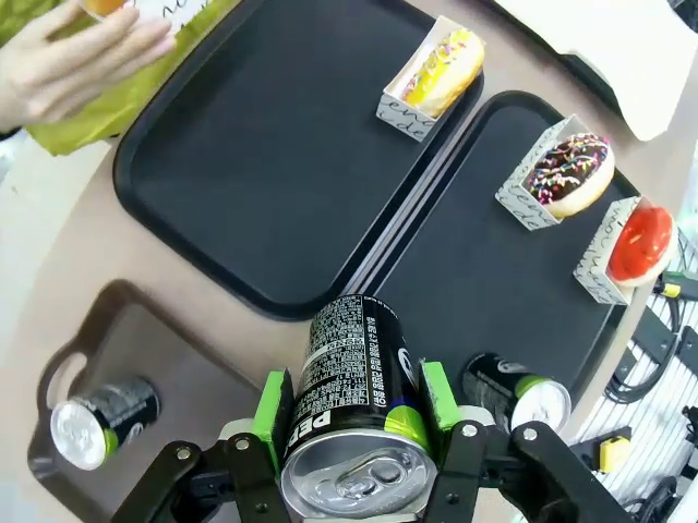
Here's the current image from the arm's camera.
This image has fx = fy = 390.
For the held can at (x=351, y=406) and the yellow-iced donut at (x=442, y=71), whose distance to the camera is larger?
yellow-iced donut
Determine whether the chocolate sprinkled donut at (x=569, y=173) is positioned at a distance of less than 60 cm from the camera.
Yes.
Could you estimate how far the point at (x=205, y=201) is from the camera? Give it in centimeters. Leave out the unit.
33.9
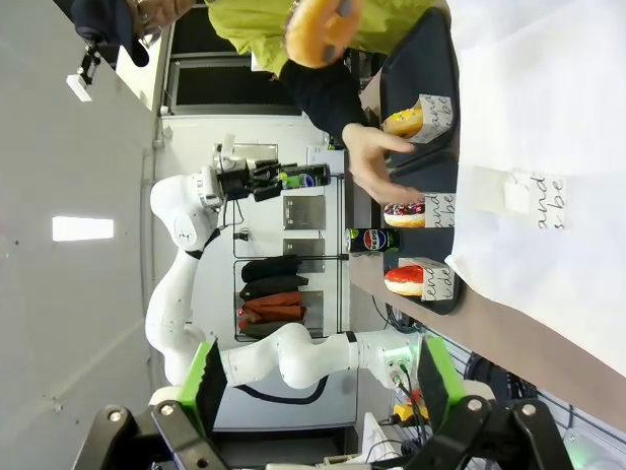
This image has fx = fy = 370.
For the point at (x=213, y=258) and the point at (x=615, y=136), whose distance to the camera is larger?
point at (x=213, y=258)
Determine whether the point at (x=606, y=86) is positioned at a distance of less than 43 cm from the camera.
Yes.
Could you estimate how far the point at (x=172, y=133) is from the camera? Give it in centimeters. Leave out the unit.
294.0
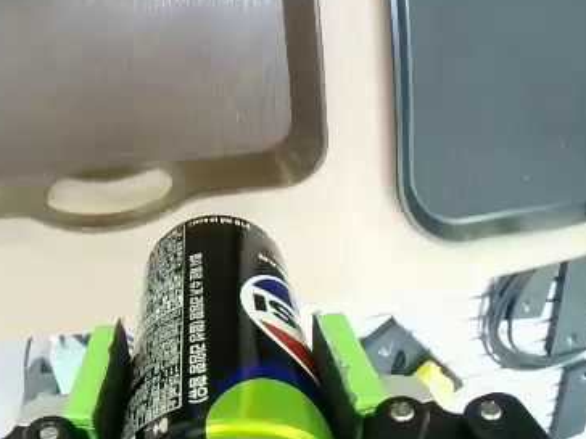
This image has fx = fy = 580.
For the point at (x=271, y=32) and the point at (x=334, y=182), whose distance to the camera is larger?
point at (x=334, y=182)
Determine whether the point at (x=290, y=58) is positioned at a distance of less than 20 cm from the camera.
No.
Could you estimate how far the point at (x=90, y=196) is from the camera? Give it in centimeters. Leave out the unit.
37.1
